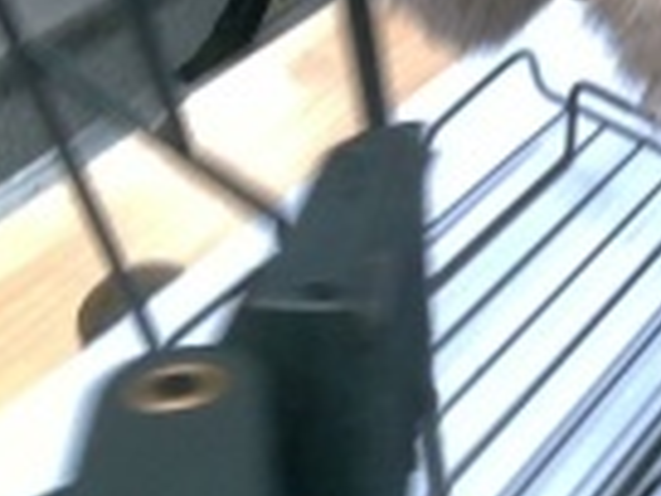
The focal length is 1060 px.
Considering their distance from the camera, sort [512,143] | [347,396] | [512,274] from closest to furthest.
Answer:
[347,396] → [512,274] → [512,143]

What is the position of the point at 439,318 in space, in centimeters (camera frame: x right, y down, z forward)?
(4.1, 2.6, 39.8)

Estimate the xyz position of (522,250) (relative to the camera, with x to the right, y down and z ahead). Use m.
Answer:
(0.076, 0.001, 0.414)

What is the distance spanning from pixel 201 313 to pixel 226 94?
5.77 inches

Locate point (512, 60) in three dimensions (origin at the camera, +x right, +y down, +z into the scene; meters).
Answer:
(0.084, -0.087, 0.479)

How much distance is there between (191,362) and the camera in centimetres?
7.7

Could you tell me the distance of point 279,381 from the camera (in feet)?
0.26

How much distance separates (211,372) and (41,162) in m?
1.32

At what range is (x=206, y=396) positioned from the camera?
0.07 metres

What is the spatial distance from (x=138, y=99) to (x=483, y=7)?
4.321 ft

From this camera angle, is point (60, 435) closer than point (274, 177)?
Yes

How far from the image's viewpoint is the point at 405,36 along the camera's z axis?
0.52 metres

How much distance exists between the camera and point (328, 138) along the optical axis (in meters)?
0.49

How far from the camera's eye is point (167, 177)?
0.49 m

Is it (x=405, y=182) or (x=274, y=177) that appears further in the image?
(x=274, y=177)

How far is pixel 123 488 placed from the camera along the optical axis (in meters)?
0.07

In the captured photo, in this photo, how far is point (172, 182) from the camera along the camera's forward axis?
48.5 cm

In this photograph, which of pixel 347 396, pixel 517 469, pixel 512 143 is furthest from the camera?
pixel 512 143

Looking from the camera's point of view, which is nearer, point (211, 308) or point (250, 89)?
point (211, 308)

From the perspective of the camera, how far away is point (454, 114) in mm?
451

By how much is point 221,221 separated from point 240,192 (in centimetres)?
27.4
